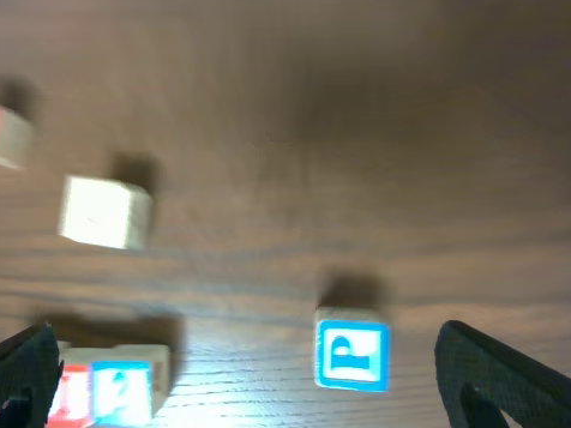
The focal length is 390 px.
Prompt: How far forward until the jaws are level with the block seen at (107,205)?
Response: about 11.2 cm

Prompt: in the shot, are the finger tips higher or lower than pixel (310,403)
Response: higher

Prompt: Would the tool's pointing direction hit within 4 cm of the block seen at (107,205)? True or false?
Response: false

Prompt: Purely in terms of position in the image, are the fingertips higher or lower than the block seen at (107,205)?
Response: lower

